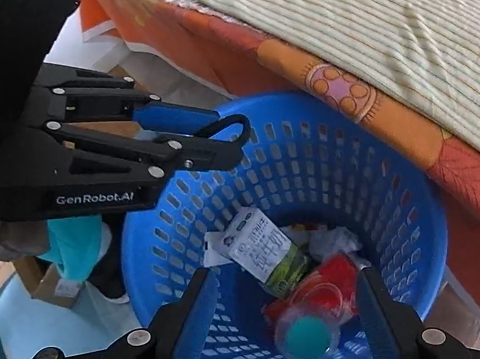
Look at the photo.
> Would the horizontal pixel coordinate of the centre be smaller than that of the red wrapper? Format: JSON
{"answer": "yes"}
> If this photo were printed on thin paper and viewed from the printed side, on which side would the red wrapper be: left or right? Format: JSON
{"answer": "right"}
